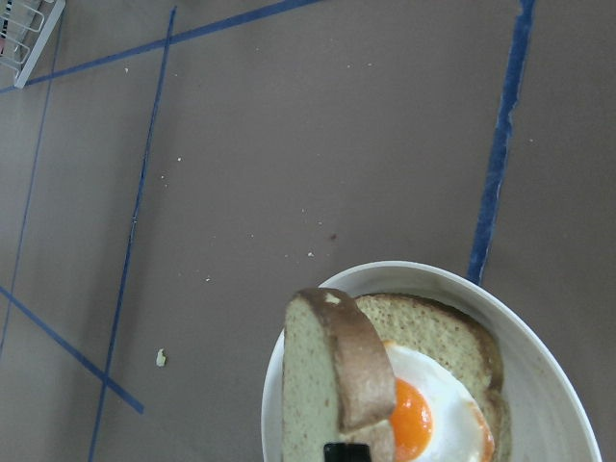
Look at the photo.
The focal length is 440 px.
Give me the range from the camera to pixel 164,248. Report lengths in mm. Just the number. 470
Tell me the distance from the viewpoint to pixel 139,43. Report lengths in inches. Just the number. 22.3
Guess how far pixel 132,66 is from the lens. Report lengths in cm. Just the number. 57.1
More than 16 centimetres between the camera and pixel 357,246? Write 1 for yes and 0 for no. 1
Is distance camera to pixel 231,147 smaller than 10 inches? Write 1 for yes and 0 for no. 0
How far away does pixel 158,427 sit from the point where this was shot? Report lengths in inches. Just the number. 17.2
